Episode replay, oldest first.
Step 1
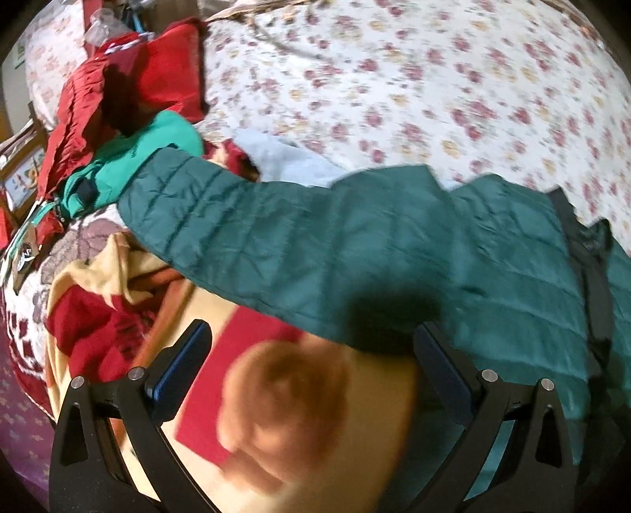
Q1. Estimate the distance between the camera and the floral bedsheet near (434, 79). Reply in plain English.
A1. About 26.5cm from the camera.

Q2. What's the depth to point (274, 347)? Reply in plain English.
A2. It's roughly 19.2cm from the lens.

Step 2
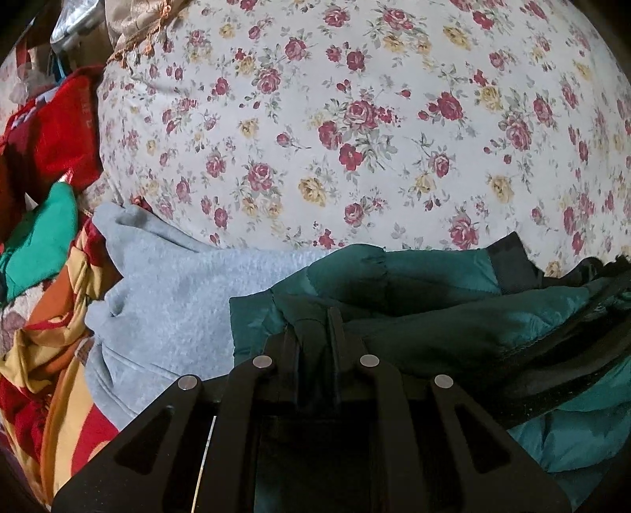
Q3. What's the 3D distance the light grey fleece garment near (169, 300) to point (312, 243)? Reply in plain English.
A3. Close to 14.9cm.

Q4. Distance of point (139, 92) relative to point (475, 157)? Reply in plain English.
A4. I'd say 49.9cm.

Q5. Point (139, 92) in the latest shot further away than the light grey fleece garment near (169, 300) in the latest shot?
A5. yes

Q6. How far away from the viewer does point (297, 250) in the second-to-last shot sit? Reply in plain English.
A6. I'd estimate 19.9cm.

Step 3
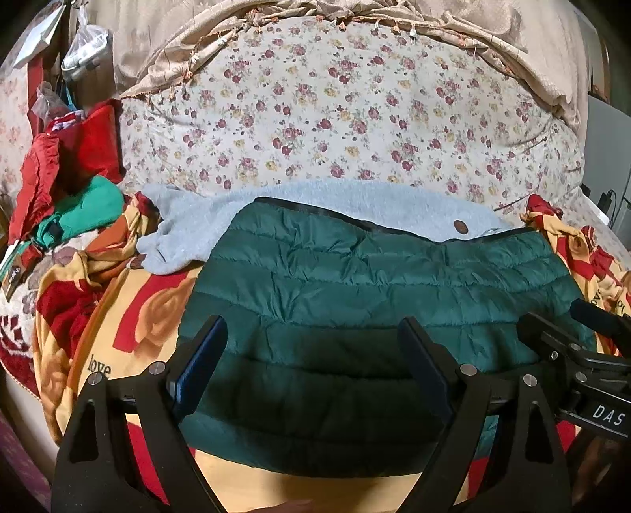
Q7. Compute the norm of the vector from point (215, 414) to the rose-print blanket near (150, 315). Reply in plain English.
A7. Looks like 22.7cm.

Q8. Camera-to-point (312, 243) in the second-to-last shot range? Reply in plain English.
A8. The depth is 22.5cm.

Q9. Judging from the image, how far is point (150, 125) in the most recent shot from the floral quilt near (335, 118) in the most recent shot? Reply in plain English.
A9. My estimate is 52.5cm.

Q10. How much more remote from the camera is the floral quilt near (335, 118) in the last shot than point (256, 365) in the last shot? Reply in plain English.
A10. Looks like 32.0cm.

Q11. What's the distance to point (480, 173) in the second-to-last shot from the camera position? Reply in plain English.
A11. Point (480, 173) in the second-to-last shot sits about 16.5cm away.

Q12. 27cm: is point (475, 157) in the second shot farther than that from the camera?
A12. no

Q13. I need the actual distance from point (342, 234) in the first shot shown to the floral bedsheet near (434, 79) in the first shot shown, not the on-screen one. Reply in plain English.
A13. It's about 31.5cm.

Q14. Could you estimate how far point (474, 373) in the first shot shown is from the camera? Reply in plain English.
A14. It's 6.4cm away.

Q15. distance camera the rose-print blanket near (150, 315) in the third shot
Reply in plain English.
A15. Roughly 27.8cm.

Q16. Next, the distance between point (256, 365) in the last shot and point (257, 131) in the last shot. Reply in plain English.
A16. ~51.3cm

